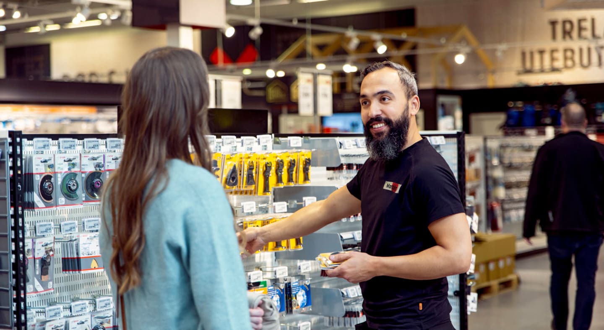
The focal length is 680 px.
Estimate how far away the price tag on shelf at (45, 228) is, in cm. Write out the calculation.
Endpoints: (35, 229), (53, 229)
True size ~ 7.9 cm
Apparent size = 53 - 35 = 18 px
Depth = focal length * true size / apparent size = 680 * 7.9 / 18 = 298.4 cm
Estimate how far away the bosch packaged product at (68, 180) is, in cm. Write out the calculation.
Endpoints: (67, 153), (69, 206)
True size ~ 22.6 cm
Apparent size = sqrt((69 - 67)**2 + (206 - 153)**2) = 53 px
Depth = focal length * true size / apparent size = 680 * 22.6 / 53 = 290.0 cm
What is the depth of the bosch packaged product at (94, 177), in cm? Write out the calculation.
Endpoints: (92, 153), (94, 202)
True size ~ 21.7 cm
Apparent size = sqrt((94 - 92)**2 + (202 - 153)**2) = 49 px
Depth = focal length * true size / apparent size = 680 * 21.7 / 49 = 301.1 cm
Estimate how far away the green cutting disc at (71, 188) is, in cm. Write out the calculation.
Endpoints: (71, 172), (71, 200)
True size ~ 12.4 cm
Apparent size = 200 - 172 = 28 px
Depth = focal length * true size / apparent size = 680 * 12.4 / 28 = 301.1 cm
